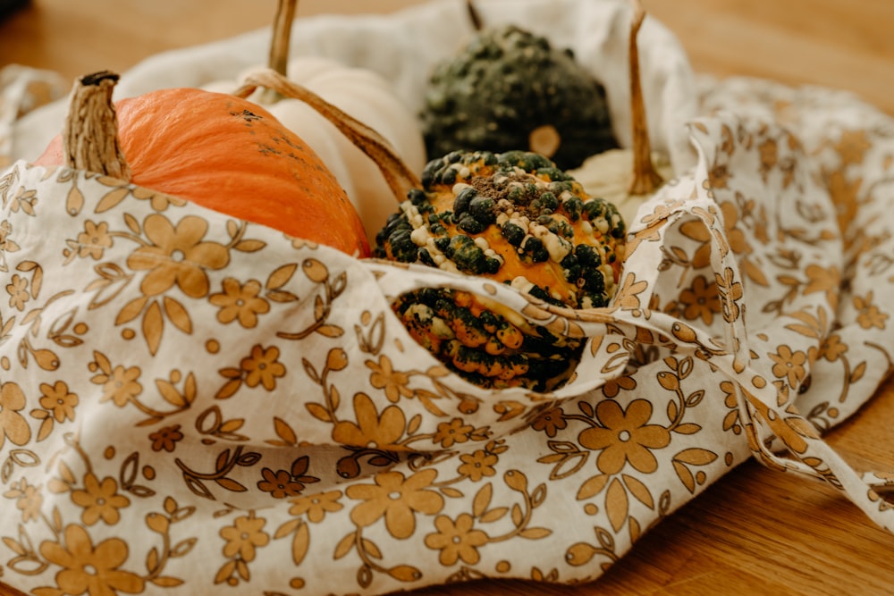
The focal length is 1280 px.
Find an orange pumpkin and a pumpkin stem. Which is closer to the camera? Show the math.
Orange pumpkin: at (231, 165), depth ≈ 46.5 cm
Pumpkin stem: at (343, 124), depth ≈ 52.5 cm
Depths: 46.5 < 52.5
Closer to the camera: orange pumpkin
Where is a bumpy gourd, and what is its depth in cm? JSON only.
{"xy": [503, 249], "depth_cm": 47.6}
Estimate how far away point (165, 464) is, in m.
0.447
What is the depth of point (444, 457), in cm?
46.1
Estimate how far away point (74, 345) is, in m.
0.437
